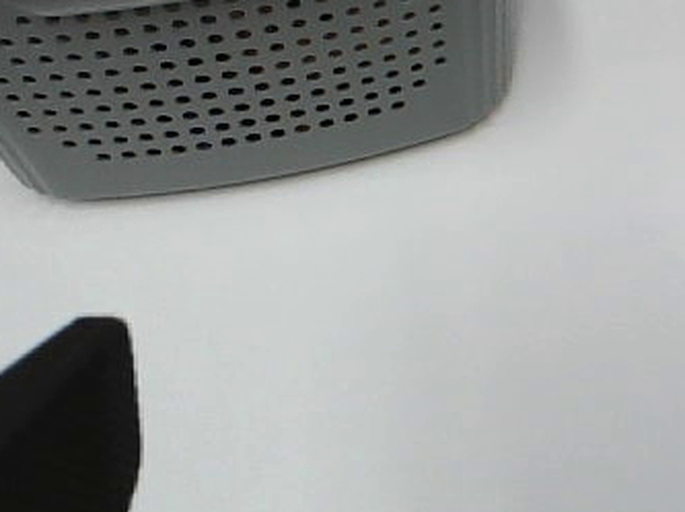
Q1. Looking at this photo, what's the depth of the spot at pixel <365, 395>, in mm?
A1. Around 398 millimetres

Q2. I'd like the distance from the camera to the grey basket at pixel <237, 64>. Give it in mm.
A2. Around 386 millimetres

Q3. Find the distance between the spot at pixel <328, 97> and the camera. Give it in mm.
A3. Around 410 millimetres

Q4. Need depth of the spot at pixel <116, 177> from the camera. Give it in mm.
A4. Around 446 millimetres

Q5. Please tell me the depth of the spot at pixel <241, 360> as seen from the camera. Give it in mm.
A5. Around 415 millimetres

Q6. how far away is the spot at pixel <673, 494> from the camera in this shot
Give it in mm.
A6. Around 358 millimetres

Q7. What's the depth to the spot at pixel <391, 268>, in mm?
A7. Around 426 millimetres

Q8. At what distance from the camera does the spot at pixel <453, 395> appear, in mm?
A8. Around 392 millimetres

